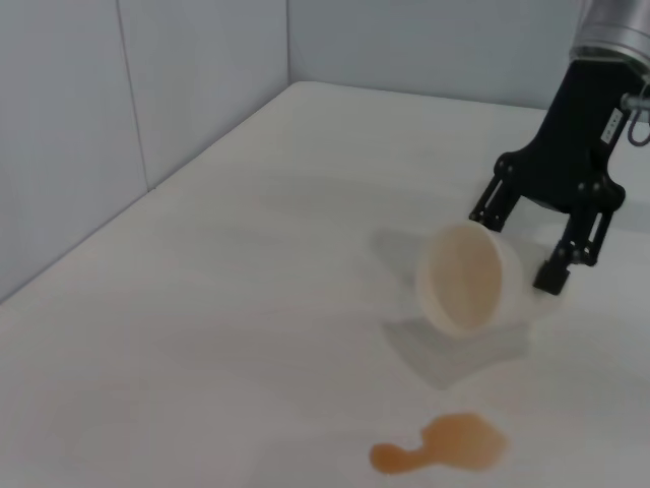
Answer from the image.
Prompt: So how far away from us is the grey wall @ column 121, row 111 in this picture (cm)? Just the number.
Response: 58.5

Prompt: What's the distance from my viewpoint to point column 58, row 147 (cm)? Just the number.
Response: 51.6

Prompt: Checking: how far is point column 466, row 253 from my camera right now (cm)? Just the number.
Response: 43.4

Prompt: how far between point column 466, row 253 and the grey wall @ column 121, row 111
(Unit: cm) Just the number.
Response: 35.1

